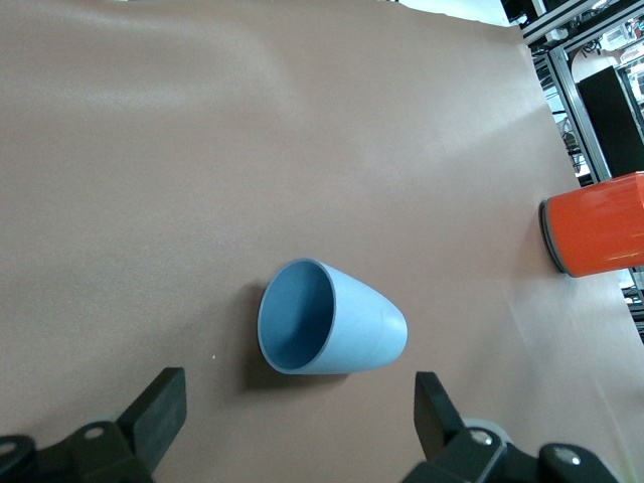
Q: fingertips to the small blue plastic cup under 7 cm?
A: No.
